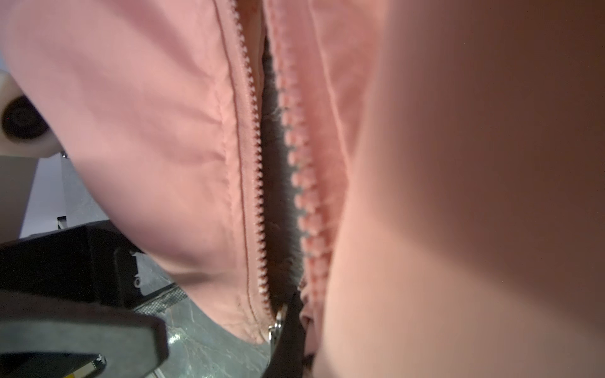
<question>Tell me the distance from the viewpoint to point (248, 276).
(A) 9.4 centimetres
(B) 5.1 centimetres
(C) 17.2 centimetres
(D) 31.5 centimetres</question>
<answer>(A) 9.4 centimetres</answer>
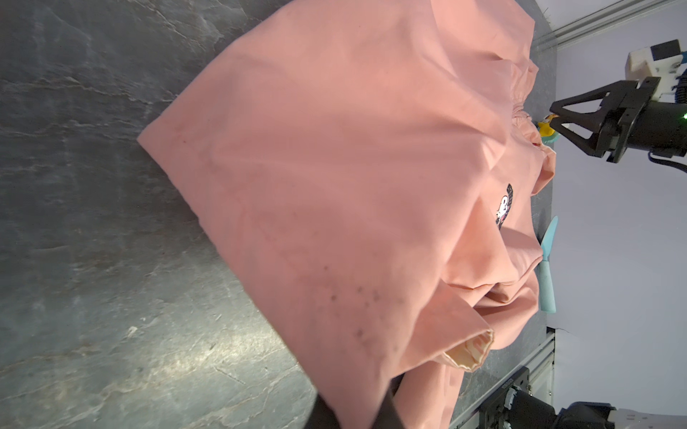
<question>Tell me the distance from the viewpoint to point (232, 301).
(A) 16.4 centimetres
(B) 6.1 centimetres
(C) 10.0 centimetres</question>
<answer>(A) 16.4 centimetres</answer>
